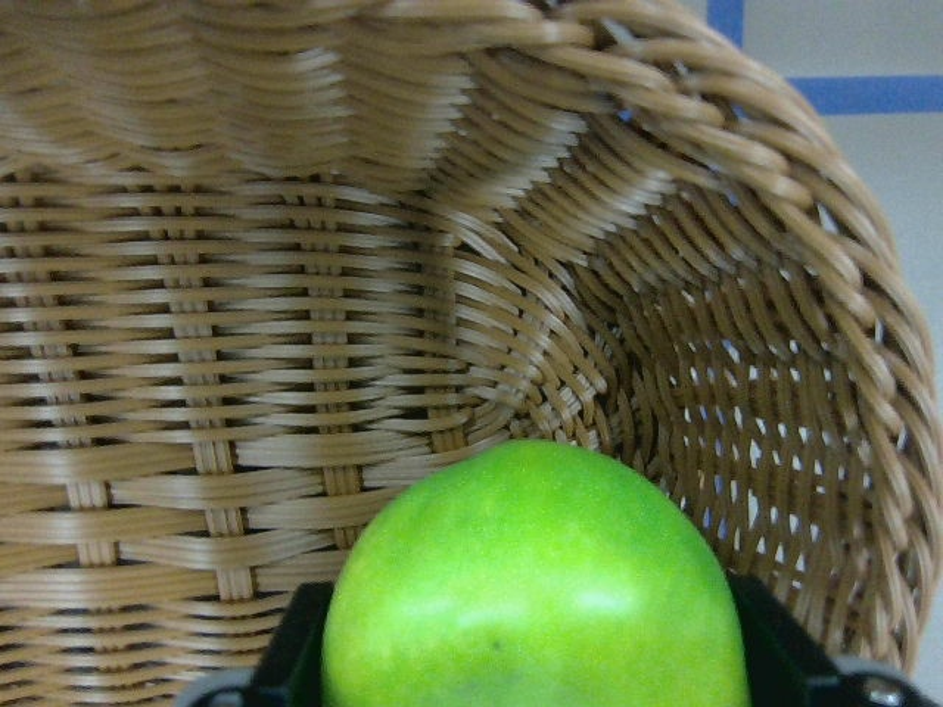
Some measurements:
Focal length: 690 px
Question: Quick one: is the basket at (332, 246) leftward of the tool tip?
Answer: Yep

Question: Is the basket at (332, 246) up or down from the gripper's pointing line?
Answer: Up

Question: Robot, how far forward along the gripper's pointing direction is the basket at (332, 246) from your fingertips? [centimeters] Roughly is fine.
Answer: 2 cm

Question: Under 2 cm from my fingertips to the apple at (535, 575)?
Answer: Nope

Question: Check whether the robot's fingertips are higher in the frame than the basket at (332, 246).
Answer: Nope

